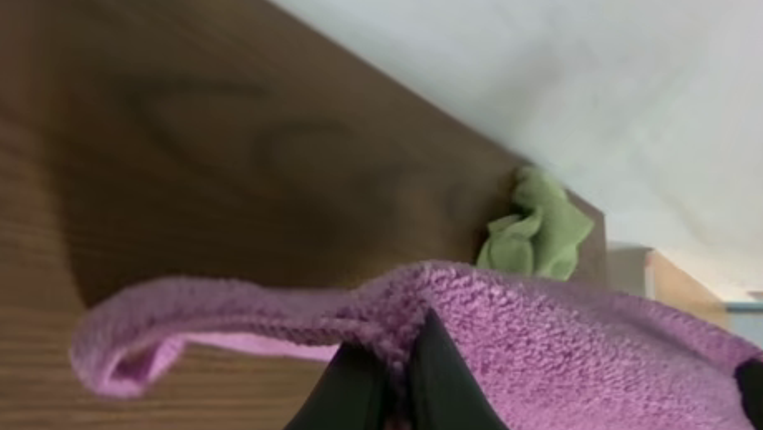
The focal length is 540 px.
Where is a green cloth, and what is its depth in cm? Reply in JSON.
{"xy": [534, 239], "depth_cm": 63.4}
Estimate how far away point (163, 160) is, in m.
0.302
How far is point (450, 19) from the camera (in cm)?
43.1
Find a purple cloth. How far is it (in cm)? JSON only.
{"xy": [573, 336], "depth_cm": 14.7}
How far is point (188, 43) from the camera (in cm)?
32.5
